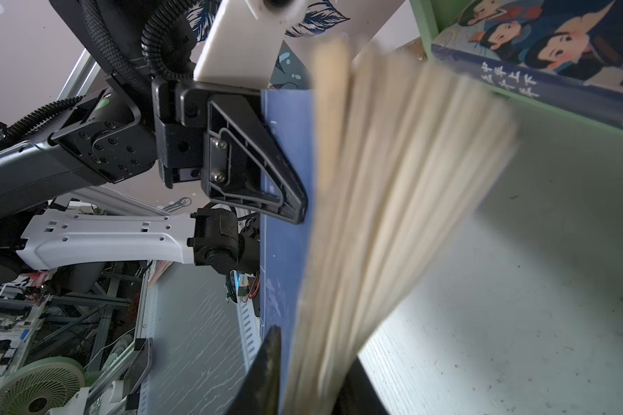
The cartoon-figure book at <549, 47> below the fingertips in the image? No.
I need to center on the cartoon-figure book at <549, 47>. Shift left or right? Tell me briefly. Right, as far as I can tell.
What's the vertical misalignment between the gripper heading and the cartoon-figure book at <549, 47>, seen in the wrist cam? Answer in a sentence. Go 10.4 centimetres up.
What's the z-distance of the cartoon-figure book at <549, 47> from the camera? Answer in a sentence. Its depth is about 14.8 centimetres.
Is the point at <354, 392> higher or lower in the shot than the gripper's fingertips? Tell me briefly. In the shot, the point at <354, 392> appears lower than the gripper's fingertips.
